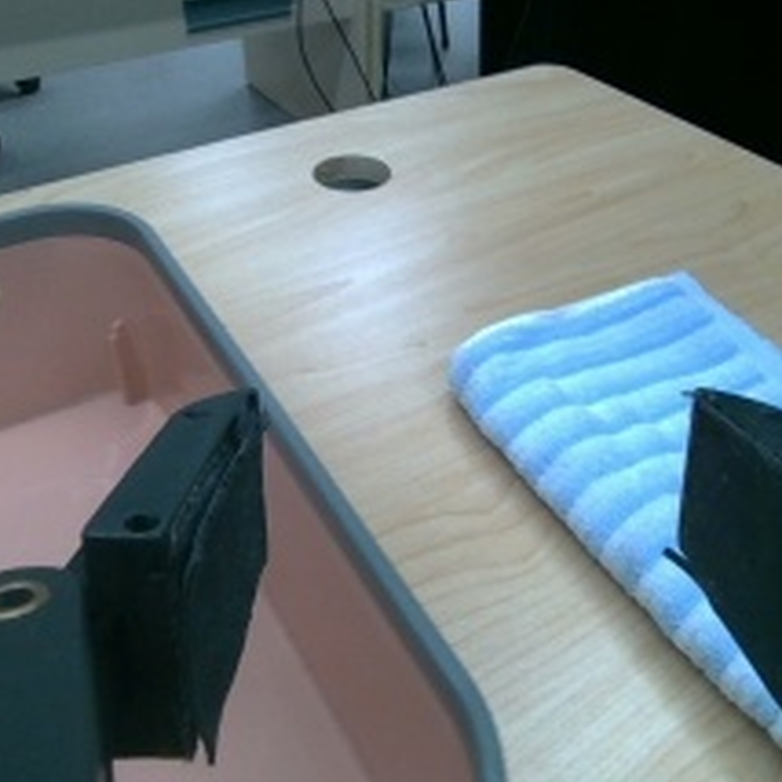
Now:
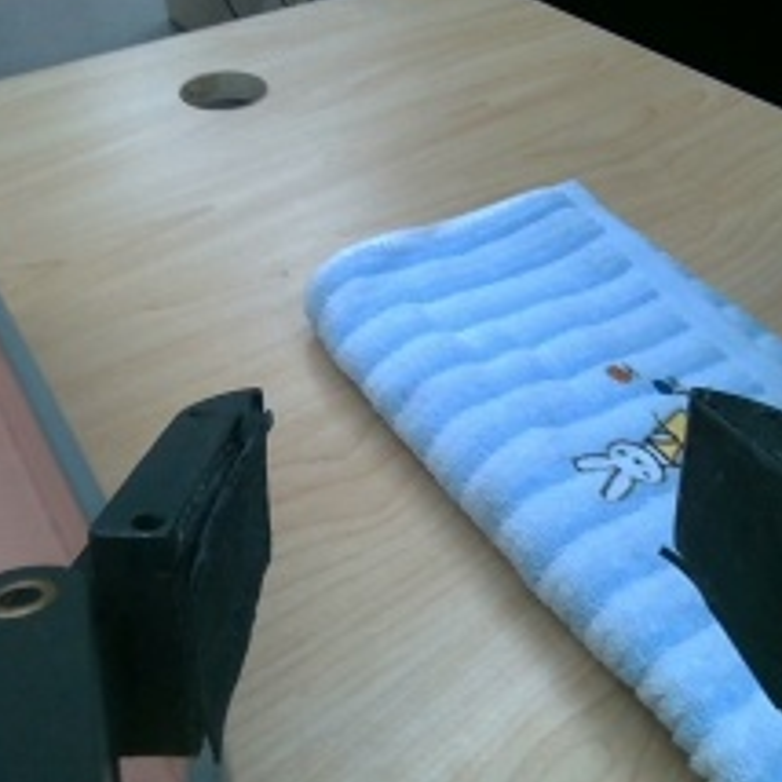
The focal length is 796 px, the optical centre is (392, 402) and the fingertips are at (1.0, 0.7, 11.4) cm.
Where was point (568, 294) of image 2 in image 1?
[683, 374]
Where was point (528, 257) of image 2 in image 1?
[645, 340]
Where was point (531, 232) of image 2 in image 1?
[648, 317]
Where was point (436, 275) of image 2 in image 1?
[566, 354]
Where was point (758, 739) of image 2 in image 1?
out of view
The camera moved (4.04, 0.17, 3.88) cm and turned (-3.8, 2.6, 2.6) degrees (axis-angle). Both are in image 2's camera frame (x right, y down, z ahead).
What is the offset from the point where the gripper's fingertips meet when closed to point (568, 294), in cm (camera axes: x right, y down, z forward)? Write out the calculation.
In image 1: (683, 374)
Lens distortion: small
Without the rotation = (683, 374) rotated by (3.8, -2.6, -2.6) degrees = (641, 310)
Shift in x = 641 − 568 = 73 px
Pixels from centre = 641 − 392 = 249 px
Depth = (focal length × move right − pixels from centre × move ahead) ÷ shift = (796 × 4.04 − 249 × 3.88) ÷ 73 = (3215.84 − 966.12) ÷ 73 = 2249.72 ÷ 73 = 30.8 cm
Right of the camera = (x − centre x) × depth ÷ focal length = (568 − 392) × 30.8 ÷ 796 = 6.8 cm
Down from the camera = (y − centre y) × depth ÷ focal length = (294 − 402) × 30.8 ÷ 796 = -4.2 cm
From the fingertips = (right, down, depth) − fingertips = (6.8, -4.2, 30.8) − (1.0, 0.7, 11.4) = (5.8, -4.9, 19.4) cm
Between the fingers? no
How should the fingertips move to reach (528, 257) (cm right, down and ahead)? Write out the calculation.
In image 1: (645, 340)
Lens distortion: small
Without the rotation = (645, 340) rotated by (3.8, -2.6, -2.6) degrees = (603, 277)
Shift in x = 603 − 528 = 75 px
Pixels from centre = 603 − 392 = 211 px
Depth = (focal length × move right − pixels from centre × move ahead) ÷ shift = (796 × 4.04 − 211 × 3.88) ÷ 75 = (3215.84 − 818.68) ÷ 75 = 2397.16 ÷ 75 = 32.0 cm
Right of the camera = (x − centre x) × depth ÷ focal length = (528 − 392) × 32.0 ÷ 796 = 5.5 cm
Down from the camera = (y − centre y) × depth ÷ focal length = (257 − 402) × 32.0 ÷ 796 = -5.8 cm
From the fingertips = (right, down, depth) − fingertips = (5.5, -5.8, 32.0) − (1.0, 0.7, 11.4) = (4.5, -6.5, 20.6) cm
Between the fingers? no
